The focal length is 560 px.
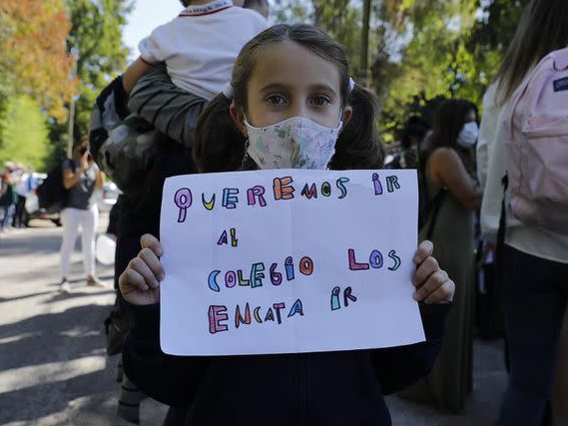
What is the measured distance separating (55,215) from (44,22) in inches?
237

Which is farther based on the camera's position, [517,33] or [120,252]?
[517,33]

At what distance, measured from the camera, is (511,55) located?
232 cm

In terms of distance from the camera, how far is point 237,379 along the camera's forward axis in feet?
3.83

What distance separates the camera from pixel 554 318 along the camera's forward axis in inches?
80.2

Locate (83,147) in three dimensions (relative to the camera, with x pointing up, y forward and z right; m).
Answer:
(0.81, 6.75, -2.45)

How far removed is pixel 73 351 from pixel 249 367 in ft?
11.9

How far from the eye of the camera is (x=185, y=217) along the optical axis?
1.15 meters

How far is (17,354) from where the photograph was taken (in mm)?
4200

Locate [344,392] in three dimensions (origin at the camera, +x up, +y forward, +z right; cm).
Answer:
(-38, 118, 13)

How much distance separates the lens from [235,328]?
1.12m

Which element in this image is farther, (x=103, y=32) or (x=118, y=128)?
(x=103, y=32)

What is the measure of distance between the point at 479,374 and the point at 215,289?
349 cm

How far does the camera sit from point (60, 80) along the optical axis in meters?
19.7

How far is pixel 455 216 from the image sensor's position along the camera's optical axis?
3.30 metres

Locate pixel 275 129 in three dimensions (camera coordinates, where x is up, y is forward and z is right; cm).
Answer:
(19, 126, -2)

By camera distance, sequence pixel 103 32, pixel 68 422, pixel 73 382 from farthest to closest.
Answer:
pixel 103 32
pixel 73 382
pixel 68 422

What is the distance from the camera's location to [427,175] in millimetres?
3396

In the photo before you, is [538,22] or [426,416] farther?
[426,416]

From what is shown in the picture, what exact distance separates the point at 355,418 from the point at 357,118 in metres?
0.79

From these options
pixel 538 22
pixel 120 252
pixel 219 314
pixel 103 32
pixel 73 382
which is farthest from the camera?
pixel 103 32

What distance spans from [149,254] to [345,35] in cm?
1816

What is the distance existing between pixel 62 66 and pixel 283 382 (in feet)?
67.3
